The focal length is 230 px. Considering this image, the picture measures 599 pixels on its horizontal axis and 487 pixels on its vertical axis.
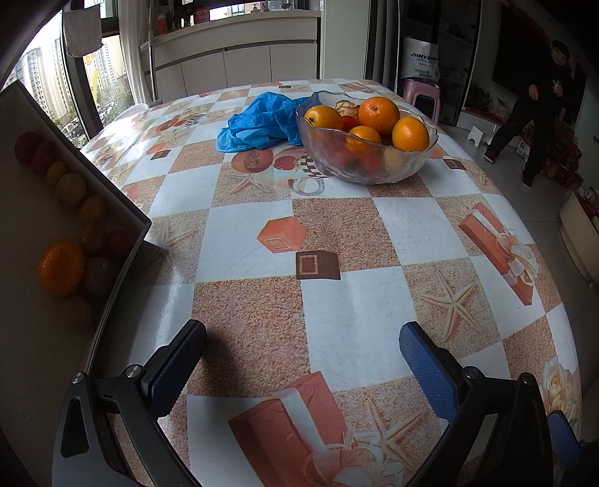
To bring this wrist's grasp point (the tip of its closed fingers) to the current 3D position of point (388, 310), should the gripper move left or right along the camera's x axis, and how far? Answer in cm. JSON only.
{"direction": "right", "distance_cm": 5.0}

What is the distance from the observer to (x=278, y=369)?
0.345 ft

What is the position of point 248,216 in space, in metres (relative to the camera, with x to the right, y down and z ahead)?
(-0.040, -0.029, 0.167)

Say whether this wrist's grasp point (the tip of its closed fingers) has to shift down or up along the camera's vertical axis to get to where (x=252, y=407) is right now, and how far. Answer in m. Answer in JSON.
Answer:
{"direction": "down", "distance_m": 0.038}

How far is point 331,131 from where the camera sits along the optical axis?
0.475ft

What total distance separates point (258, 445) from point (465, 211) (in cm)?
23.4

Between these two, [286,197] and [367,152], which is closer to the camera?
[367,152]

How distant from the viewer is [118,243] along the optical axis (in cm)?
11.9

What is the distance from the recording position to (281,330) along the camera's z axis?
117 mm

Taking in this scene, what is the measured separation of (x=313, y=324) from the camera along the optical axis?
120mm

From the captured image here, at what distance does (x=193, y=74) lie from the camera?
40.05 inches

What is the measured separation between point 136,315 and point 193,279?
0.159 feet

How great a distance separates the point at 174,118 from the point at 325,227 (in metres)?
0.387

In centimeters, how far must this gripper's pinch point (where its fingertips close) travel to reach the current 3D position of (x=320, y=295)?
1.6

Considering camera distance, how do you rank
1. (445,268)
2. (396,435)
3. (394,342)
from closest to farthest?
(396,435) < (394,342) < (445,268)

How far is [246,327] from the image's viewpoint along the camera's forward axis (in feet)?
0.386

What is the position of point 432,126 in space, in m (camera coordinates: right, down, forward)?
(0.198, -0.197, 0.271)

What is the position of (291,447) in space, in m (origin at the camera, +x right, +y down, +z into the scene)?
(-0.005, 0.090, 0.082)

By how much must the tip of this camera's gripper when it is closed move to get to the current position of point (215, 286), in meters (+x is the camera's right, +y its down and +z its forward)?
(-0.052, -0.016, 0.002)

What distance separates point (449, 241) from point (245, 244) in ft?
0.499

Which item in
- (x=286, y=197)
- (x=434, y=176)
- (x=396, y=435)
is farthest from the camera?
(x=434, y=176)

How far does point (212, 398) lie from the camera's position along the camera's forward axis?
0.309 feet

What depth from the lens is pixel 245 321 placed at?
0.393ft

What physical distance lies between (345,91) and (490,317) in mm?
452

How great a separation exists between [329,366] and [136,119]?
2.054ft

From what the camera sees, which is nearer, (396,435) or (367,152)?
(396,435)

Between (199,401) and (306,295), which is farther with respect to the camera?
(306,295)
